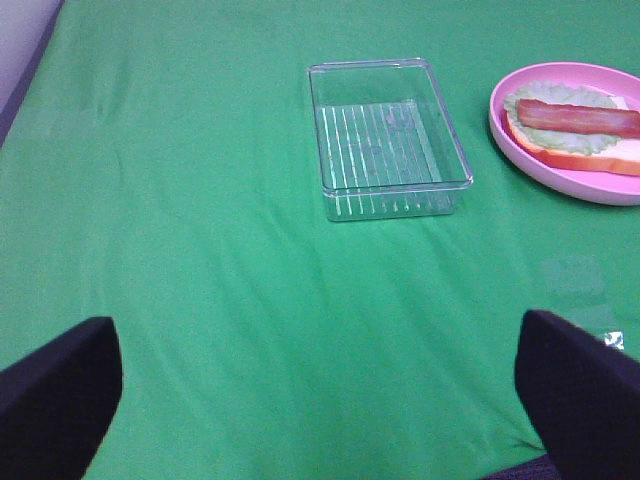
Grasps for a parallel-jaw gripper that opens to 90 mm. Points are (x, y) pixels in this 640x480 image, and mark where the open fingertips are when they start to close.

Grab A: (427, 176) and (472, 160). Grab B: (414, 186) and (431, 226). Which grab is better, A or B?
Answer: B

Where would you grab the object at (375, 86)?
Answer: [[413, 130], [460, 129]]

